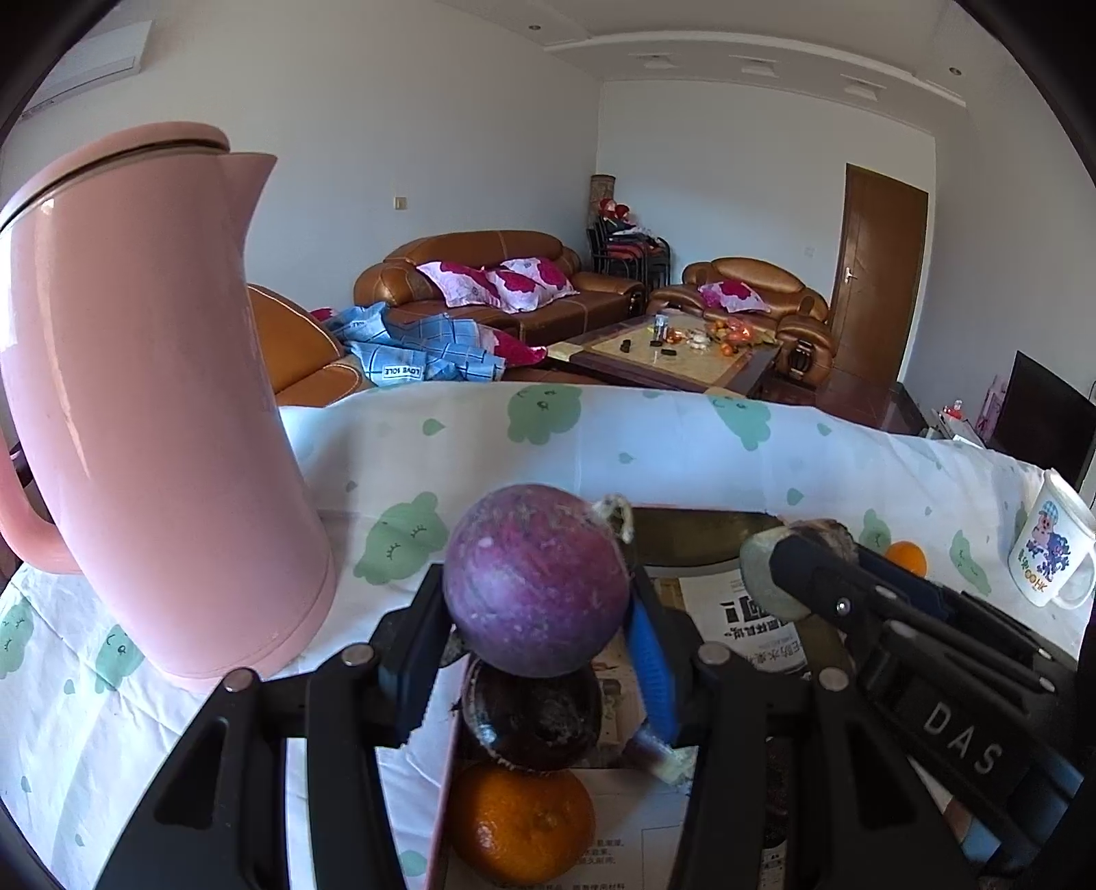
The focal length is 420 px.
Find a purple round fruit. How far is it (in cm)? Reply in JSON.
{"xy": [534, 567], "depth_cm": 8.7}
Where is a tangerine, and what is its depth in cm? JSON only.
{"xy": [519, 829], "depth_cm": 8.4}
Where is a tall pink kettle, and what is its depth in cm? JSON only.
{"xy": [184, 536], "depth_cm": 11.7}
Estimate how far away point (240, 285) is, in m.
0.127
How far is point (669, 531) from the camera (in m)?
0.207
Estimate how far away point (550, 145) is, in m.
3.015
